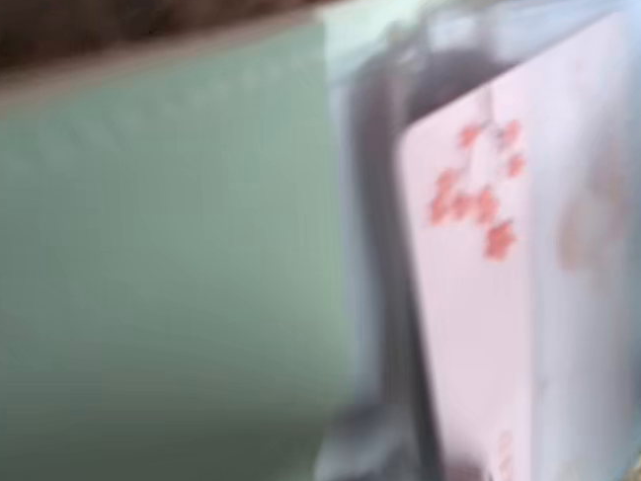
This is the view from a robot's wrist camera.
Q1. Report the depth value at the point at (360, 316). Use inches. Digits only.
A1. 3.3

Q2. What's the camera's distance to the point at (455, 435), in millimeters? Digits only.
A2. 97

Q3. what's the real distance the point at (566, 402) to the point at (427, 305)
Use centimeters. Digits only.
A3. 4.7

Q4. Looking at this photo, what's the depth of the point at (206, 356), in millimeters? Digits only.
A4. 73

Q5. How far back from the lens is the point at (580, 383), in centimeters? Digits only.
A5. 11.9

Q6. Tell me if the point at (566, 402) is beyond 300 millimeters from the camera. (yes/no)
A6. No

